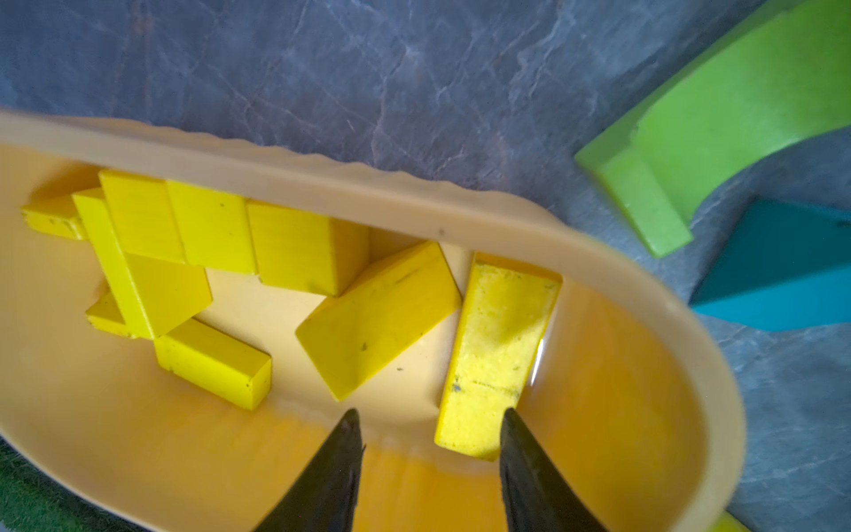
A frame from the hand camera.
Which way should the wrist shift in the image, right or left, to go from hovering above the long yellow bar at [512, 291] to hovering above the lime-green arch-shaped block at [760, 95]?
Right
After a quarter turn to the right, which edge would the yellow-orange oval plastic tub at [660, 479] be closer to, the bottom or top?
Bottom
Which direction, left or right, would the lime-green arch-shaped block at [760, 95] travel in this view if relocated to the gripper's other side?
Left
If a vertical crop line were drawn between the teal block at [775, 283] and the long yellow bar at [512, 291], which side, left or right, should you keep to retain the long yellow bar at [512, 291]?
Left
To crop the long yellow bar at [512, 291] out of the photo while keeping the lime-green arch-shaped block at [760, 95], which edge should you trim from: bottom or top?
Bottom
